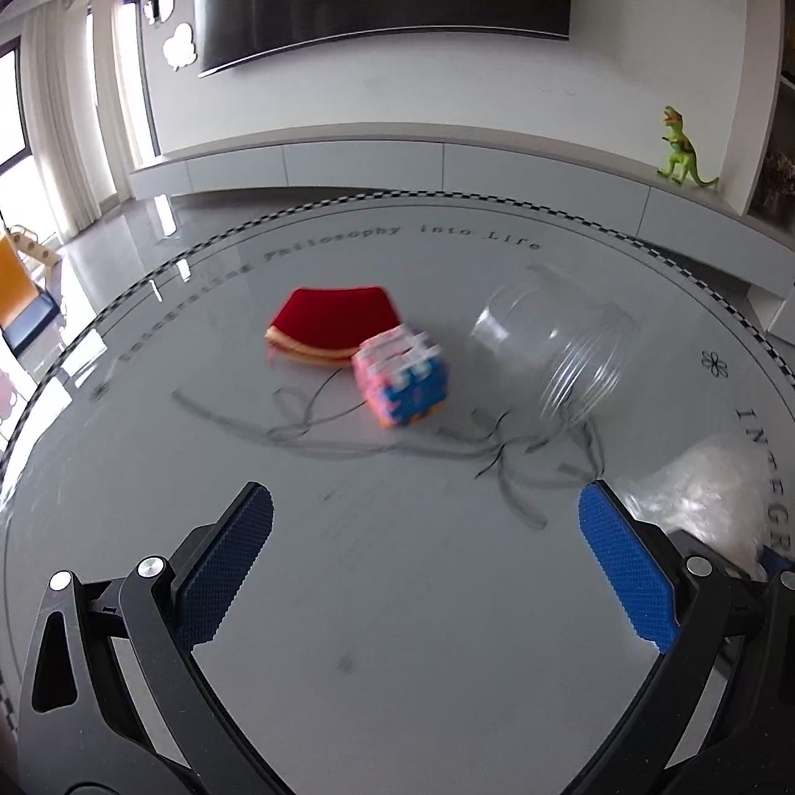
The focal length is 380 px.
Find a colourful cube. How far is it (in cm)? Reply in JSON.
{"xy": [401, 384], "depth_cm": 19.2}
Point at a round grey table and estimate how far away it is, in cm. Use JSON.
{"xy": [401, 600], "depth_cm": 15.3}
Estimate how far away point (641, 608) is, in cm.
6.6
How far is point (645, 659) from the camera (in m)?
0.12
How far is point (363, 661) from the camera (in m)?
0.13
